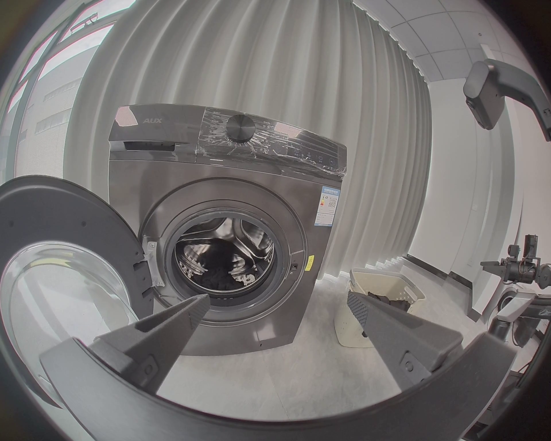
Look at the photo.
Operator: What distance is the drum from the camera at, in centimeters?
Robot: The estimated depth of the drum from the camera is 69.6 centimeters.
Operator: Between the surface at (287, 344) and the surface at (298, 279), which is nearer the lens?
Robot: The nearer to the camera, of the surface at (298, 279) and the surface at (287, 344), is the surface at (298, 279).
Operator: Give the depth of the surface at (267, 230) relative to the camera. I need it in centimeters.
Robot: Measured from the camera, the surface at (267, 230) is 36.8 centimeters away.
